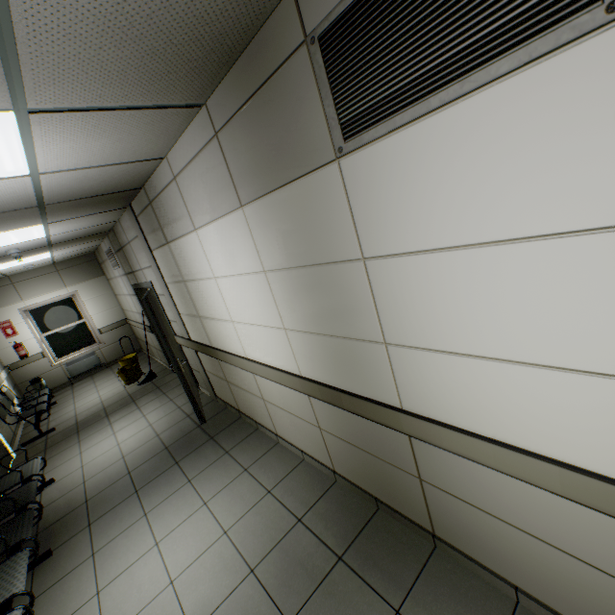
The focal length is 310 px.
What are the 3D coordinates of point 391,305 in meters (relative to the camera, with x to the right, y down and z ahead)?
(0.44, -0.01, 1.60)

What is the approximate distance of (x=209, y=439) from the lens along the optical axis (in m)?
4.22

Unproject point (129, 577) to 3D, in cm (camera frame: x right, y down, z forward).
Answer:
(-154, 234, 266)

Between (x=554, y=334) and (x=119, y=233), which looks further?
(x=119, y=233)

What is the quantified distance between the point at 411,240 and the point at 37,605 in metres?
4.23

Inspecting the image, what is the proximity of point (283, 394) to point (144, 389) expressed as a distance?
5.01 m

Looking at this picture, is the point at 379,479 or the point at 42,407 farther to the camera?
the point at 42,407

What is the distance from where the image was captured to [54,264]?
8.54 m

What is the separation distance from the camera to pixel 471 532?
186 cm

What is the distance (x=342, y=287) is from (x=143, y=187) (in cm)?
312

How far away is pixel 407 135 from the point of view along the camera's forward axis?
1193 mm

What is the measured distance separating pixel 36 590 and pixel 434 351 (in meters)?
4.12

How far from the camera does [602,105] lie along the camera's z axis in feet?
2.64

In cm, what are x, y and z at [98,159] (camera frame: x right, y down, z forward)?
(-163, -115, 240)

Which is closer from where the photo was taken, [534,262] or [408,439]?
[534,262]

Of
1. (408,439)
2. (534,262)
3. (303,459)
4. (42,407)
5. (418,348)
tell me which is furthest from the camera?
(42,407)

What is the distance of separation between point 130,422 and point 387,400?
17.3 ft

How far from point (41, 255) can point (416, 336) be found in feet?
25.1

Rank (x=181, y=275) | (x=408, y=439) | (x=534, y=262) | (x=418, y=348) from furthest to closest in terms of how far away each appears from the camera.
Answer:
(x=181, y=275)
(x=408, y=439)
(x=418, y=348)
(x=534, y=262)

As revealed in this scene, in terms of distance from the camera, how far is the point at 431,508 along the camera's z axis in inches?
80.8

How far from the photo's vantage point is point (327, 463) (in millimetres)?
2998

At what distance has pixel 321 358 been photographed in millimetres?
2305

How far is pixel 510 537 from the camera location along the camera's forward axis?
64.8 inches
